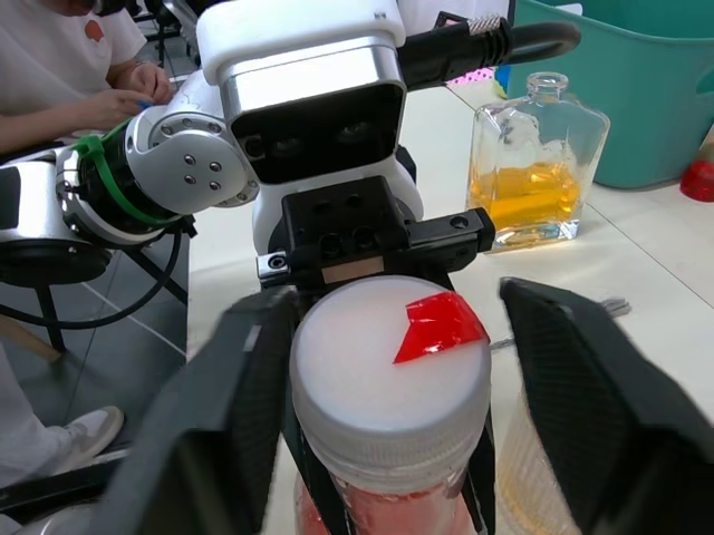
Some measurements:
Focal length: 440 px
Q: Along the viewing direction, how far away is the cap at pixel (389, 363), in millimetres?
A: The estimated depth of the cap at pixel (389, 363) from the camera is 87 mm.
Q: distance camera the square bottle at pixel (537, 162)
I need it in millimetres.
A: Measured from the camera, the square bottle at pixel (537, 162) is 356 mm away.
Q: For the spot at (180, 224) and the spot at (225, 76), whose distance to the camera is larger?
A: Of the pair the spot at (180, 224) and the spot at (225, 76), the one farther out is the spot at (180, 224).
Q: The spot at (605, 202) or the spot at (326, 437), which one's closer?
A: Between the spot at (326, 437) and the spot at (605, 202), the one closer to the camera is the spot at (326, 437).
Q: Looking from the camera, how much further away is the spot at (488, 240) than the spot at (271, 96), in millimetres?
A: The depth of the spot at (488, 240) minus the depth of the spot at (271, 96) comes out to 46 mm.
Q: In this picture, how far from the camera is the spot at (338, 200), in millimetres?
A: The camera's distance to the spot at (338, 200) comes out to 134 mm.
